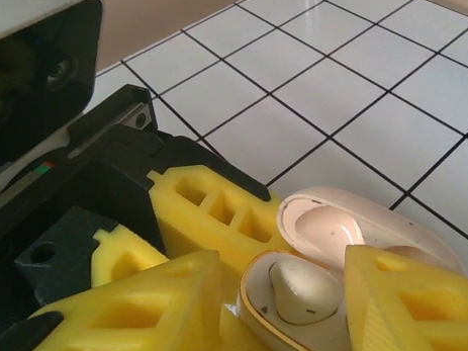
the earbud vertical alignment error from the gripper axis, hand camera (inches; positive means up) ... -0.4
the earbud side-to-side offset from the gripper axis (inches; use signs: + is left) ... -0.2
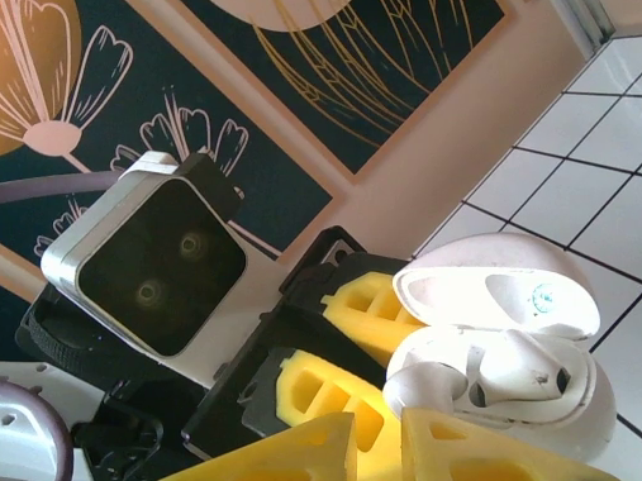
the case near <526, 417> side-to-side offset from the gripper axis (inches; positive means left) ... -1.4
